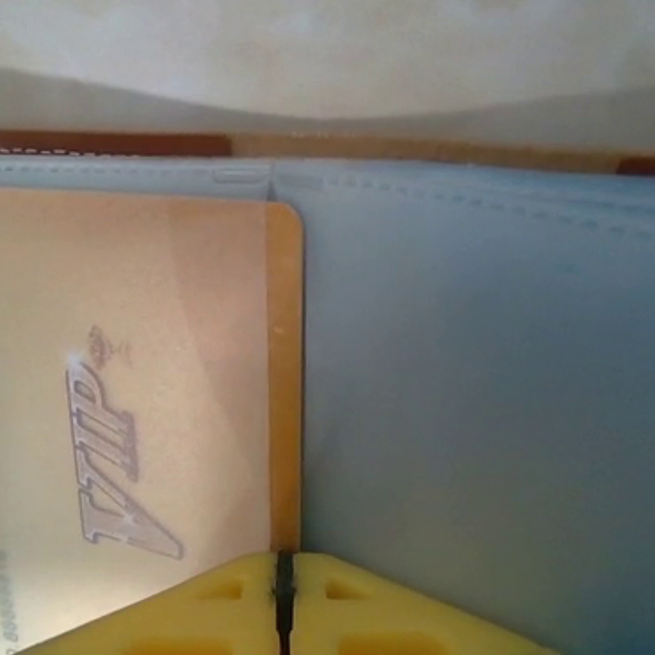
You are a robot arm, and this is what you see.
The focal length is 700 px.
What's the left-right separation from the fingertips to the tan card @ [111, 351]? left by 0.9in
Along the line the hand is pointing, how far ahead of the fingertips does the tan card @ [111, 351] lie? 0.4in
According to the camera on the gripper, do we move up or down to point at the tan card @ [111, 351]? up
